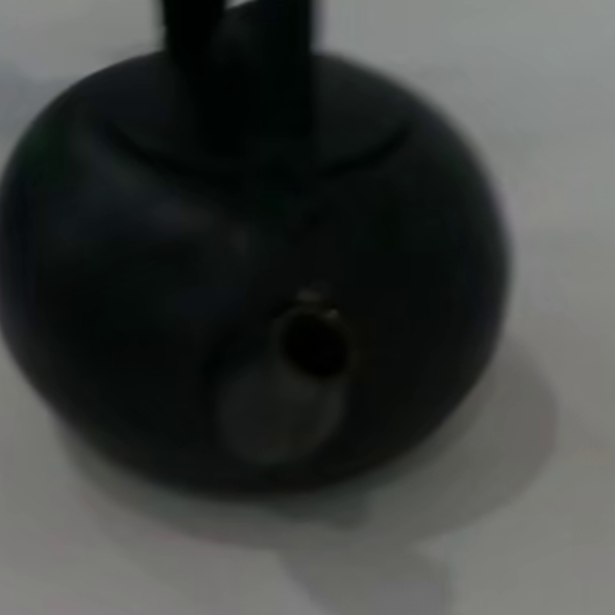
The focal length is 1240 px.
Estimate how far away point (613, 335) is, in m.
0.390
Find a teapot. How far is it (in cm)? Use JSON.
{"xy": [251, 263], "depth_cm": 26.5}
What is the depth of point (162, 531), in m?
0.309
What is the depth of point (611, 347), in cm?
38.4
